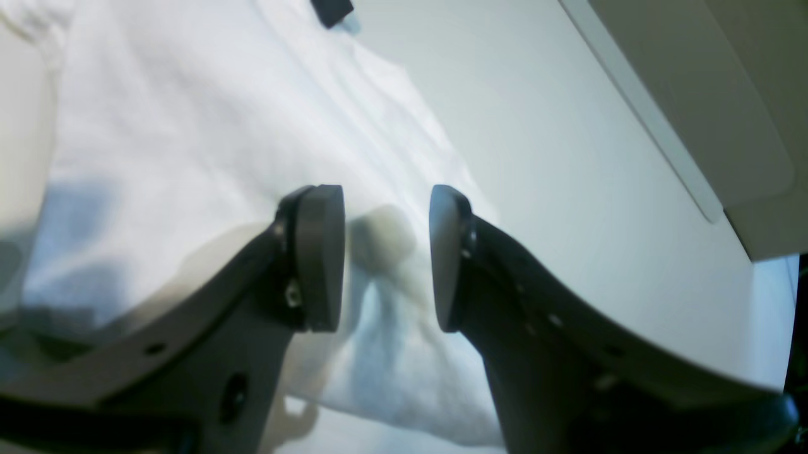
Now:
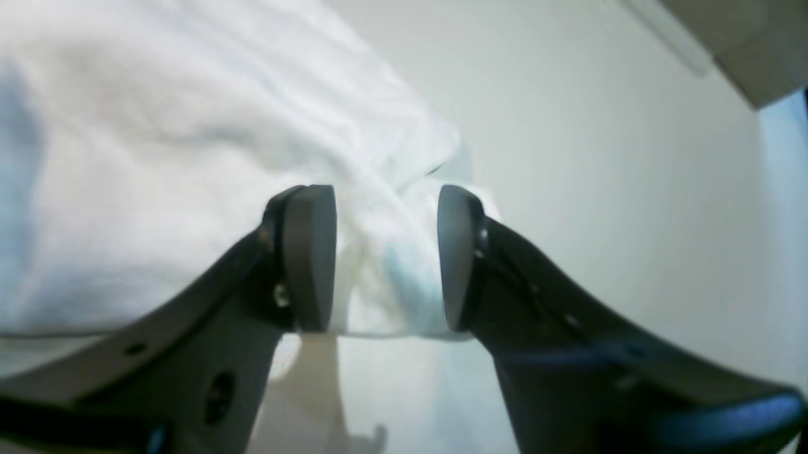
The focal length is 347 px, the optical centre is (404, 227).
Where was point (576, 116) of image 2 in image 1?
[609, 237]
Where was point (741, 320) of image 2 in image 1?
out of view
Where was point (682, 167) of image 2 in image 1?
[688, 303]
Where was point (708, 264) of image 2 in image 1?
hidden
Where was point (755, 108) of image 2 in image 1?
[752, 260]
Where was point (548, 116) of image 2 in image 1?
[586, 231]
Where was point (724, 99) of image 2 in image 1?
[728, 248]
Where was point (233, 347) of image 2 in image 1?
on the gripper
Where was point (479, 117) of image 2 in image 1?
[530, 220]
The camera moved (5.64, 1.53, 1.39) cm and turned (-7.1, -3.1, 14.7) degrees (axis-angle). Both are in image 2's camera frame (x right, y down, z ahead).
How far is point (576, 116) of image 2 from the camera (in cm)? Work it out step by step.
Same point in image 1: (609, 237)
Lens distortion: small
Corrected for the turn = (609, 237) rotated by (7.1, 3.1, -14.7) degrees = (628, 136)
Shift in x = 628 − 576 = 52 px
Pixels from centre = 628 − 404 = 224 px
Depth = (focal length × move right − pixels from centre × move ahead) ÷ shift = (347 × 5.64 − 224 × 1.39) ÷ 52 = (1957.08 − 311.36) ÷ 52 = 1645.72 ÷ 52 = 31.6 cm
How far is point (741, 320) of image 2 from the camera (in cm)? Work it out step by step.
Same point in image 1: out of view, so can't triangulate
Depth by eye ≈ 32.6 cm
